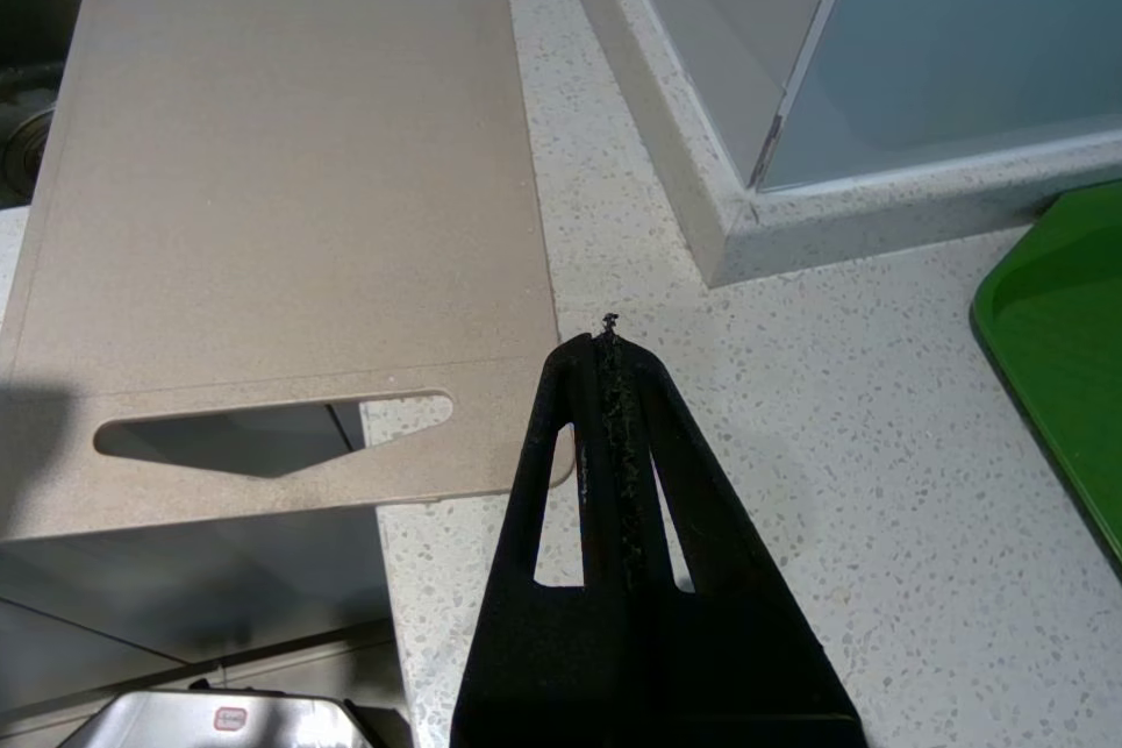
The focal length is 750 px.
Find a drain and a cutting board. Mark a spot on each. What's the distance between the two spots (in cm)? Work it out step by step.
Drain: at (19, 143), depth ≈ 66.2 cm
Cutting board: at (281, 251), depth ≈ 35.7 cm
Offset across the image ≈ 37.1 cm
Depth offset = 66.2 - 35.7 = 30.5 cm
Distance = √(offset across the image² + depth offset²) = √(37.1² + 30.5²) = 48.0 cm
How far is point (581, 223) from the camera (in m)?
0.372
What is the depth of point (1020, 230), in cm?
37.4
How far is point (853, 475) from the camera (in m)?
0.317
